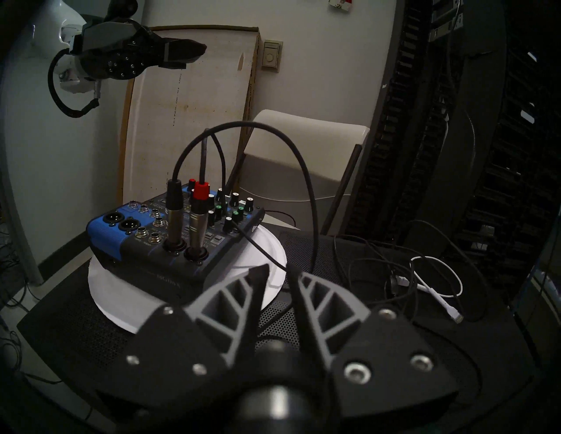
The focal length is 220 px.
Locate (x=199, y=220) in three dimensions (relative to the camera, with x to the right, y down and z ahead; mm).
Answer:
(-66, 7, 178)

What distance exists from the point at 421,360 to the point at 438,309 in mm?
284

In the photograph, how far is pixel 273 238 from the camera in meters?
0.34

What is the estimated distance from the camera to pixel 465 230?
35.2cm

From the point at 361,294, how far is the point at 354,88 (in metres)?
1.02

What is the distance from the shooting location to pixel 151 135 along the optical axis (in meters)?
1.00

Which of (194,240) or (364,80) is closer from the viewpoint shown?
(194,240)

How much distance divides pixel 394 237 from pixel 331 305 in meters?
1.18

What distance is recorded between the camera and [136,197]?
1.08 m

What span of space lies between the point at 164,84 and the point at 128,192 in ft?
1.93

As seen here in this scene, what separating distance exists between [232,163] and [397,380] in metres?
1.03

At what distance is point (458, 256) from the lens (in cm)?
37.4

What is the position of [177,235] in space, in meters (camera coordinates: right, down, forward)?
(-0.091, 0.021, 0.189)

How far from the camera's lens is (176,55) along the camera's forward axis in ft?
0.79

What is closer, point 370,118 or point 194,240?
point 194,240

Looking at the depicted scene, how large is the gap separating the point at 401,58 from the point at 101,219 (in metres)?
1.12

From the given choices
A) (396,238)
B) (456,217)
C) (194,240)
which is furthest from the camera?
(396,238)

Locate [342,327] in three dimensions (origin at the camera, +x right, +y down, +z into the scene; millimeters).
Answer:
(22, 39, 69)

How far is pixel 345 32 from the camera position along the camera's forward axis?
2.836ft

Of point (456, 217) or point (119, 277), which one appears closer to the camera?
point (119, 277)

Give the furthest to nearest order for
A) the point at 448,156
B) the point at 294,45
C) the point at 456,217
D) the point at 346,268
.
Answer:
1. the point at 294,45
2. the point at 448,156
3. the point at 456,217
4. the point at 346,268

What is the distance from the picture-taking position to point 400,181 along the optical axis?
958mm

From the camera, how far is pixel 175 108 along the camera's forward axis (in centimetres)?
96.8
